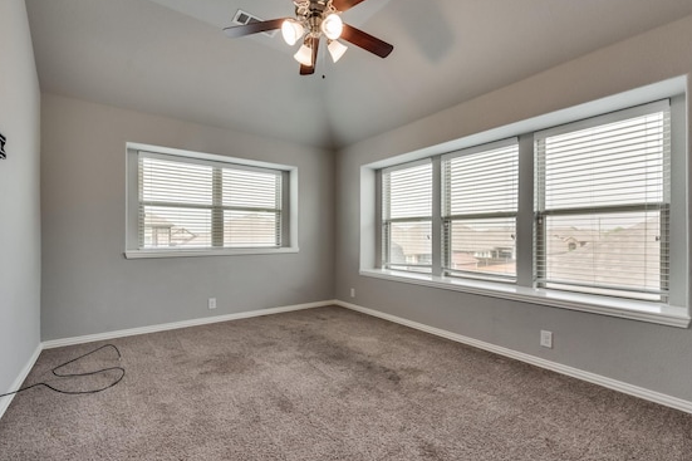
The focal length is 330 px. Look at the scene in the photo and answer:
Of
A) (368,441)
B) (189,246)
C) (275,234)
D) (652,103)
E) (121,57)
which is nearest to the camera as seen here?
(368,441)

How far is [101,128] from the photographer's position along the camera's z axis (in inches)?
140

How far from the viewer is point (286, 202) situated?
5.14 metres

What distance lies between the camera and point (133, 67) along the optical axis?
3.33m

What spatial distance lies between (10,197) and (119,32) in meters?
1.74

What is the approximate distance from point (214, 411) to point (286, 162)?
3.49m

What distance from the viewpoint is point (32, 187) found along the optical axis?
9.60 feet

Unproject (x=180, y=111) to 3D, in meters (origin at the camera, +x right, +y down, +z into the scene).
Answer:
(-1.92, -1.38, 3.90)

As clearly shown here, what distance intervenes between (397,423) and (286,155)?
3850 millimetres

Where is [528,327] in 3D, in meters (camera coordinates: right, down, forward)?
(1.62, 0.86, 2.91)

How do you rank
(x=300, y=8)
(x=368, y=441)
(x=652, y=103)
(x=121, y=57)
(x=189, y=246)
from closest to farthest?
(x=368, y=441) < (x=300, y=8) < (x=652, y=103) < (x=121, y=57) < (x=189, y=246)

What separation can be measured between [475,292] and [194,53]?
3.71m

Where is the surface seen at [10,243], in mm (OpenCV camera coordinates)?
(-2300, 90, 2288)

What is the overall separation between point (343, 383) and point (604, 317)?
2027 mm

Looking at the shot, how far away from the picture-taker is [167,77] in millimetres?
3516

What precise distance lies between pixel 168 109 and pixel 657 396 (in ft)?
16.7

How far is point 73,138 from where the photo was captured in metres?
3.42

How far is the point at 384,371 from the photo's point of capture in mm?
2725

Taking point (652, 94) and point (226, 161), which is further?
point (226, 161)

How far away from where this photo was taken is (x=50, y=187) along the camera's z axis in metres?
3.29

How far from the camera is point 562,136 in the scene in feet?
10.00

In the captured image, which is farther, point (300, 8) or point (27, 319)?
point (27, 319)

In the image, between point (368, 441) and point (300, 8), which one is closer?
point (368, 441)
